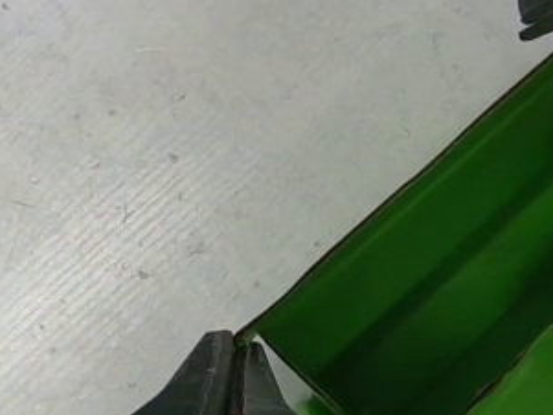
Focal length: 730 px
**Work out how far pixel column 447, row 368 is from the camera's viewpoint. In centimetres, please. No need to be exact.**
22 cm

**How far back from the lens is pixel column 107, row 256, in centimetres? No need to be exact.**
23 cm

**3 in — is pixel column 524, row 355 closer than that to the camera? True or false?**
false

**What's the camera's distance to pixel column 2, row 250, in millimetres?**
232 mm

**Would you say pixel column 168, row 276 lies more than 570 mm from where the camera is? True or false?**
false

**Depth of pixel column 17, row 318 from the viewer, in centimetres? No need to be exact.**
23 cm

